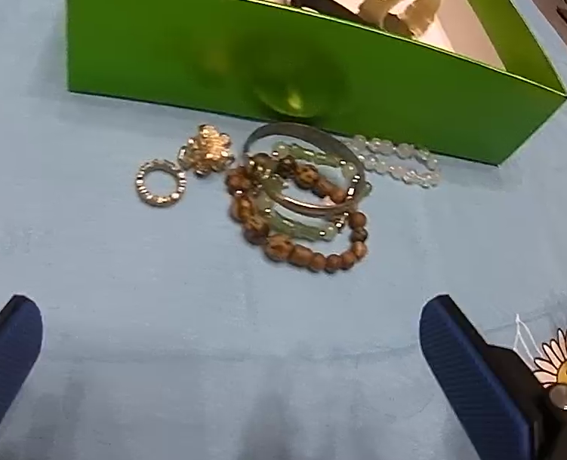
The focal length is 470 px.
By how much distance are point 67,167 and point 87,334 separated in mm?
76

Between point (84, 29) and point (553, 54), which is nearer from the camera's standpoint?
point (84, 29)

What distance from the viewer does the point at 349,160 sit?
0.23 metres

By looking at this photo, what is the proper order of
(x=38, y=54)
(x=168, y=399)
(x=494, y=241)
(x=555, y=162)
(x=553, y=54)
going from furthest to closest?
(x=553, y=54)
(x=555, y=162)
(x=494, y=241)
(x=38, y=54)
(x=168, y=399)

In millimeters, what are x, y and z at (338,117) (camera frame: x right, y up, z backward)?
(30, 59, -240)

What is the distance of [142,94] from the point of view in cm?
21.3

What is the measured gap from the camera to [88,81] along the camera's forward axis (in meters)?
0.20

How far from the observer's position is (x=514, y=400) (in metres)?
0.08

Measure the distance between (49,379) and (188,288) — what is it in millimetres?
67

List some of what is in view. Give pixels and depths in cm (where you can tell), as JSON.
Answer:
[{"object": "shiny metal bangle", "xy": [307, 171]}, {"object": "glossy green card box", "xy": [303, 65], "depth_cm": 20.4}]

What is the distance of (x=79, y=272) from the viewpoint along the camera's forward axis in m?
0.17

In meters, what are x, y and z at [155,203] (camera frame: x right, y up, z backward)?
(-0.055, 0.011, -0.195)

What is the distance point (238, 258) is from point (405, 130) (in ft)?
0.41

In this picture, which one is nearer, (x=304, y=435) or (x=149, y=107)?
(x=304, y=435)

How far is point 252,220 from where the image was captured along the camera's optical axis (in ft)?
0.66

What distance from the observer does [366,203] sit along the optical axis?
239 mm

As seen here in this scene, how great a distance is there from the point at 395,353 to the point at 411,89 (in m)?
0.13

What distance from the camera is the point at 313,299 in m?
0.20
